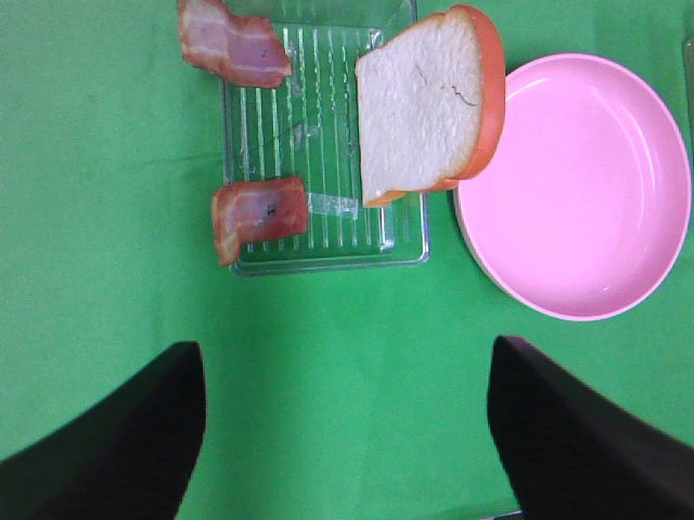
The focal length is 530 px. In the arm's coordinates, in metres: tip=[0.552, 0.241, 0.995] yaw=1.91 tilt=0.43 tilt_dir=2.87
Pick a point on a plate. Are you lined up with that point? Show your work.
Plate: at (575, 217)
Spot straight below the gripper: (240, 275)
Gap right in the picture ≈ 0.272 m
Gap up in the picture ≈ 0.047 m
Picture right, in the arm's axes = (cos(yaw), sin(yaw)) = (cos(1.91), sin(1.91)) = (-0.333, 0.943)
Picture up, in the arm's axes = (-sin(yaw), cos(yaw)) = (-0.943, -0.333)
Move = gap right × picture right + gap up × picture up = 0.272 × (-0.333, 0.943) + 0.047 × (-0.943, -0.333) = (-0.135, 0.241) m
New position = tip + move = (0.552, 0.241) + (-0.135, 0.241) = (0.417, 0.482) m
Distance to move = √((-0.135)² + 0.241²) = 0.276 m
Lined up (within 0.02 m)? 0.276 ≥ 0.02, so no
